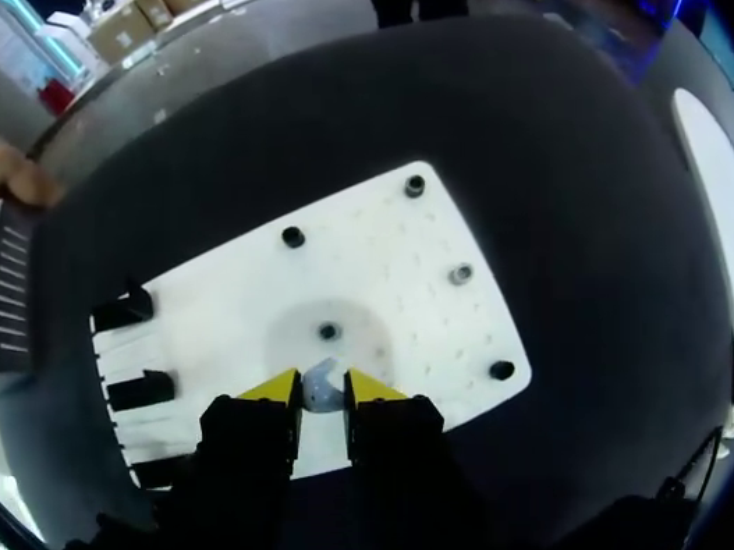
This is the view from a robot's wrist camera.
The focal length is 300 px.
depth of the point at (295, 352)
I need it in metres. It's 0.158 metres away.
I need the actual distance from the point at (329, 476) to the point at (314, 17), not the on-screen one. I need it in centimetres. They're about 215.8 centimetres apart.
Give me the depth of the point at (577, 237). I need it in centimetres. 16.9 centimetres, roughly.
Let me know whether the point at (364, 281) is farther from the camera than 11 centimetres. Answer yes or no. Yes
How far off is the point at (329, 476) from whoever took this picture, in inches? Maybe 5.6 inches.
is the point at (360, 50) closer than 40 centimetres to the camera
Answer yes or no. Yes
